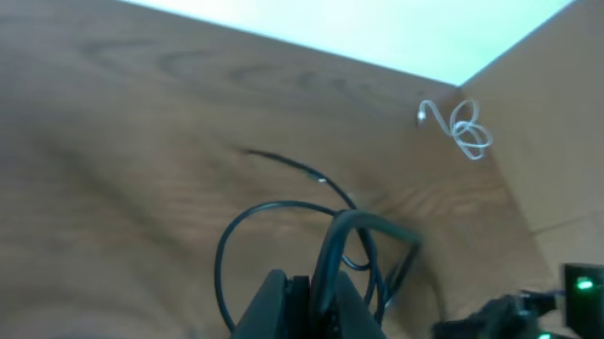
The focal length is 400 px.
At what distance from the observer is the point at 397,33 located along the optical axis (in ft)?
2.581

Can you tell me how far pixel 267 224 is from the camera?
50.8 centimetres

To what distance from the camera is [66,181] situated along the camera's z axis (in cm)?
39.9

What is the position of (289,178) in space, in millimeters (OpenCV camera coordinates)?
(-17, 13, 564)

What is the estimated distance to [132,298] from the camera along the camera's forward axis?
384 millimetres

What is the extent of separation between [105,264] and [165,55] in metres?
0.294

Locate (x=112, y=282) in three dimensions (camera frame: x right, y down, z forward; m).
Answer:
(-0.178, 0.106, 0.380)

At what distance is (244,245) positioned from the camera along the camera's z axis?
477mm

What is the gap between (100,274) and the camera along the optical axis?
0.378 metres

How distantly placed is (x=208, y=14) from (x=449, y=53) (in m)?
0.569

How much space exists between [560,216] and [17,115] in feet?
3.200

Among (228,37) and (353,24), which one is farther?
(353,24)

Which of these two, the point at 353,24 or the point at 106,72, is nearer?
the point at 106,72

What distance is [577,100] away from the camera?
82.4 centimetres

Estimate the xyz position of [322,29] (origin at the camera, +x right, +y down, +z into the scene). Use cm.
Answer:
(3.8, -25.6, 71.6)

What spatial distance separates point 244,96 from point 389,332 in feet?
1.275

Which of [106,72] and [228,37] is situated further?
[228,37]

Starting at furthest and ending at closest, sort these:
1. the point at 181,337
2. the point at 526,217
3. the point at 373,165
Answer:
1. the point at 526,217
2. the point at 373,165
3. the point at 181,337

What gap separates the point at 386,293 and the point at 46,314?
40.5 cm

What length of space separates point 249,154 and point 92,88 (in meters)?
0.206

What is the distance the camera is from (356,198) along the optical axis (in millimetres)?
623

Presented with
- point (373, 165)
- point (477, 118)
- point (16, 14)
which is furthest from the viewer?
point (477, 118)

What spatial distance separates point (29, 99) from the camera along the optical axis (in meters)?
0.416
